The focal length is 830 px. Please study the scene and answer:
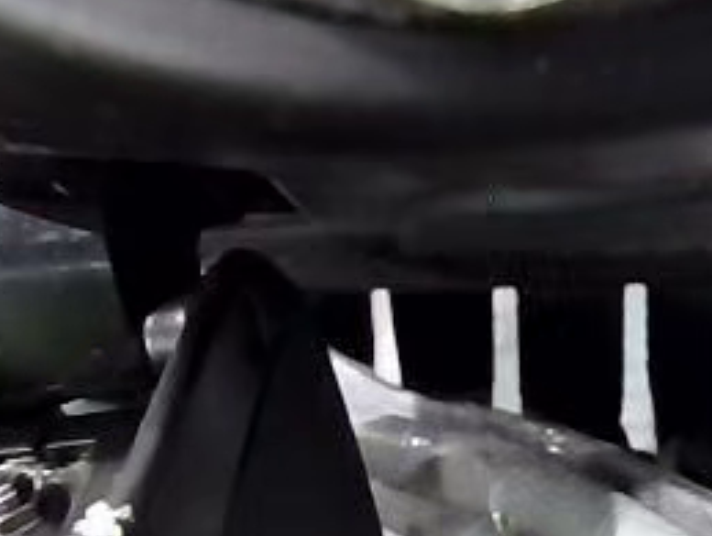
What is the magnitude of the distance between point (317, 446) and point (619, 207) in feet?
0.10

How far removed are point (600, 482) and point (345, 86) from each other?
59 mm

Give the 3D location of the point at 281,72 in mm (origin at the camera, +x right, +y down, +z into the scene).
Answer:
(-4, -11, 51)

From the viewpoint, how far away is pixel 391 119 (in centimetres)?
5.3

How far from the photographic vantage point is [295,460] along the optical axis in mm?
66

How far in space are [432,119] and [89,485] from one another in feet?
0.11

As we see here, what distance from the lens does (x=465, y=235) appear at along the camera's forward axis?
0.229 feet

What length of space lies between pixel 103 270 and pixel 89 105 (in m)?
0.01

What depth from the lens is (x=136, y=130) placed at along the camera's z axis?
5.5cm

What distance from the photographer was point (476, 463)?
0.313 feet

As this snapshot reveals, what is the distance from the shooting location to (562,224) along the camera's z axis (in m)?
0.07

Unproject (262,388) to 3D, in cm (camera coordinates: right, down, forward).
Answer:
(-0.7, 0.9, 6.4)

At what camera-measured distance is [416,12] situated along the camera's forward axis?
51mm

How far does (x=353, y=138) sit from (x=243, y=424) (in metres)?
0.02

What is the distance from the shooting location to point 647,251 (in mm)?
84

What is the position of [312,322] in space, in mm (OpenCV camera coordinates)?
(-4, 5, 73)

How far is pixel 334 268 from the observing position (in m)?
0.08
